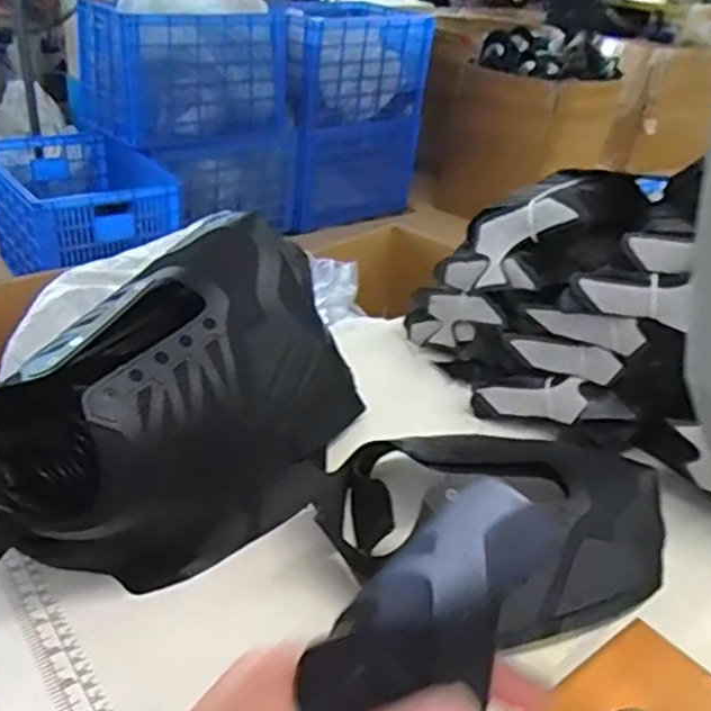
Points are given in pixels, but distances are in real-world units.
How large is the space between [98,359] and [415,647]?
0.317m

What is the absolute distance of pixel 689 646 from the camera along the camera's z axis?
1.578 feet

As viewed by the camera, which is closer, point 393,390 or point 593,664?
point 593,664

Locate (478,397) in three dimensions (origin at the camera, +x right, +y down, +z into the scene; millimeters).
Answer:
(114, 40, 678)

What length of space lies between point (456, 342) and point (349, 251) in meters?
1.069

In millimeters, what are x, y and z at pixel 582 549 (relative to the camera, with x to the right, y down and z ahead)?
(152, 130, 485)

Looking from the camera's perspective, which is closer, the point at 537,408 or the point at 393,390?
the point at 537,408

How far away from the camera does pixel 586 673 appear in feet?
1.381

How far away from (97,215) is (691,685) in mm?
2511

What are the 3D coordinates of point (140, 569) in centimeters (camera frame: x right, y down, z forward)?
(-14.6, 14.5, 47.4)

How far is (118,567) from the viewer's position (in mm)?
470

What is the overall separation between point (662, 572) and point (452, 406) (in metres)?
0.253

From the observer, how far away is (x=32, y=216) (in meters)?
2.616

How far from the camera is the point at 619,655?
0.431 metres

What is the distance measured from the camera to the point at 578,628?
470 mm

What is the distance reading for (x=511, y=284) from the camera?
26.01 inches

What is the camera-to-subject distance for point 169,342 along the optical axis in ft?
1.477

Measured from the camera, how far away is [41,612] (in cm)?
45.1

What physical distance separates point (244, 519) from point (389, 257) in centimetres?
133.7

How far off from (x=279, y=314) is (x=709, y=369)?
0.372 metres

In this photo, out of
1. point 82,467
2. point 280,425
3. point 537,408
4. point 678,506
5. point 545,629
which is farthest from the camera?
point 537,408

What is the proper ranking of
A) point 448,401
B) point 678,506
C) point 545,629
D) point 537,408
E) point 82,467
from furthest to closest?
point 448,401
point 537,408
point 678,506
point 545,629
point 82,467

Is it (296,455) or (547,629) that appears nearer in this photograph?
(547,629)
